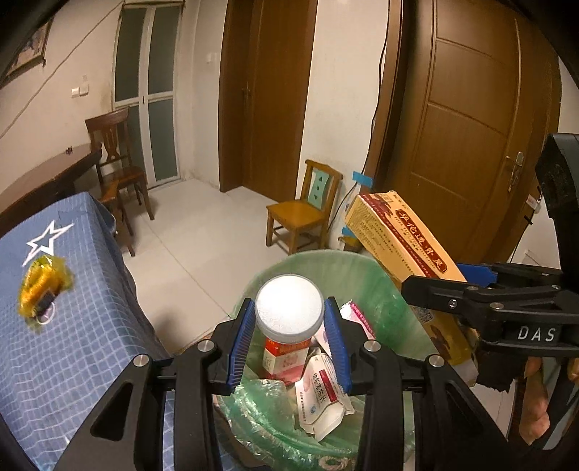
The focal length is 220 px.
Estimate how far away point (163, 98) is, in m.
1.539
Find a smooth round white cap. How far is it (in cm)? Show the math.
Position in the image: (288, 303)
Edges: (289, 274), (289, 343)
Size in the image = 343 - 274 = 69 px
Real size ≈ 3.3 cm
Distance = focal length × real size / size in the image = 220 × 3.3 / 69 = 10.5 cm
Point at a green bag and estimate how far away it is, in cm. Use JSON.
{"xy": [260, 411], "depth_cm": 12.5}
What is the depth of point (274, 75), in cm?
127.3
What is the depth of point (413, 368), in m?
0.060
